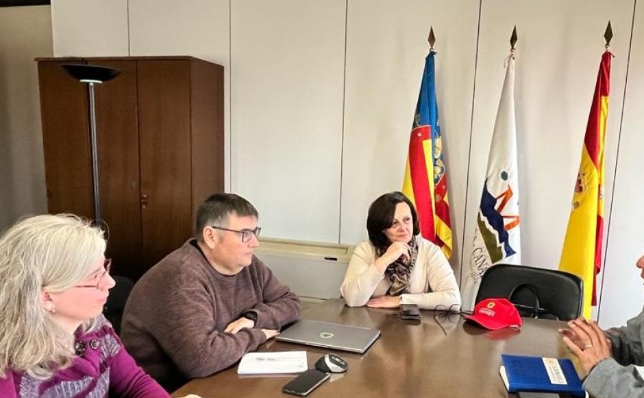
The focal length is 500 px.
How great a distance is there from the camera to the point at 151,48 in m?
4.07

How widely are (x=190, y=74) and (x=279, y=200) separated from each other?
3.58 ft

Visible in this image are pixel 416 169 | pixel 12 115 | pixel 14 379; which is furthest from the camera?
pixel 12 115

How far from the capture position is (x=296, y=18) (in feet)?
12.0

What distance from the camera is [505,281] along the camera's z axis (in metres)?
2.44

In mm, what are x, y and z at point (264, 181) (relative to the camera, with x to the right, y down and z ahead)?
(-431, -133, 3889)

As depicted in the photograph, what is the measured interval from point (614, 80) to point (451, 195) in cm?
123

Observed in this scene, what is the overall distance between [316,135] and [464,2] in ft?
4.44

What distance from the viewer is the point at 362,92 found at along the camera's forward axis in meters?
3.54

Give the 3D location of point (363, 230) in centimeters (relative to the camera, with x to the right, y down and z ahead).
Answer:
(30, 23, 362)

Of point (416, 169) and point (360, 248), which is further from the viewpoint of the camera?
point (416, 169)

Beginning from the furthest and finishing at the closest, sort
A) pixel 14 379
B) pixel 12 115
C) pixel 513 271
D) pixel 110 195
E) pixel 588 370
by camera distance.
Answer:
pixel 12 115, pixel 110 195, pixel 513 271, pixel 588 370, pixel 14 379

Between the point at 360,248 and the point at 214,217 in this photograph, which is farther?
the point at 360,248

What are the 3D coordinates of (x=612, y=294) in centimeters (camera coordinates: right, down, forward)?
(186, 61, 307)

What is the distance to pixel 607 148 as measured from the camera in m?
3.01

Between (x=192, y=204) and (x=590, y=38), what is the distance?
287cm

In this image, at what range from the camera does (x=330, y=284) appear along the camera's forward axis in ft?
11.6

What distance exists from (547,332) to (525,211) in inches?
56.6

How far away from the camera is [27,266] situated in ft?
3.87

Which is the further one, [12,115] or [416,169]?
[12,115]

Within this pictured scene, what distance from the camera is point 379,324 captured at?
80.1 inches

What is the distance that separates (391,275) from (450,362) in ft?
2.52

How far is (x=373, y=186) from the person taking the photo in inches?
142
